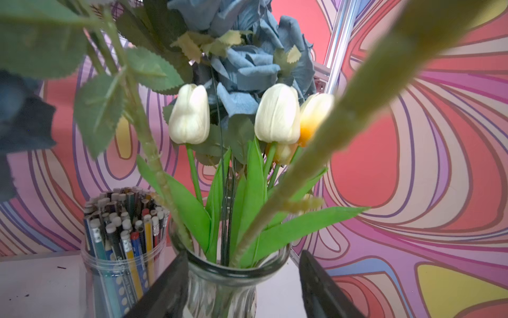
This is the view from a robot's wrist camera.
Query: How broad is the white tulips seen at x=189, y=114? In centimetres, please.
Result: 3.0 cm.
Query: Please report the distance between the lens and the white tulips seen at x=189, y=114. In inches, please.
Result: 5.2 in.
